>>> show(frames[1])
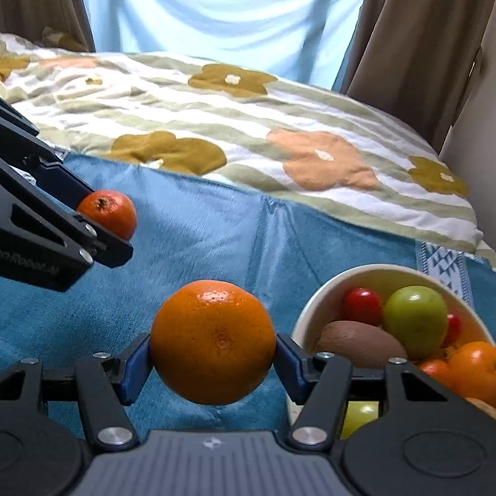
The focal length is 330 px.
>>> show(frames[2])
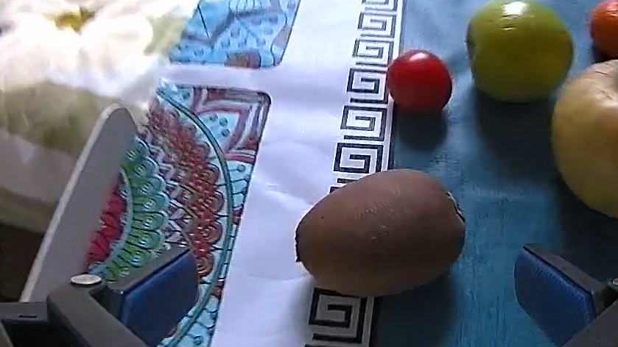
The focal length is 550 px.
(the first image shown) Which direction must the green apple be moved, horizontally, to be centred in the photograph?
left
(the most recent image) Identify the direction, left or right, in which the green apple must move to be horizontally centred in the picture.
left
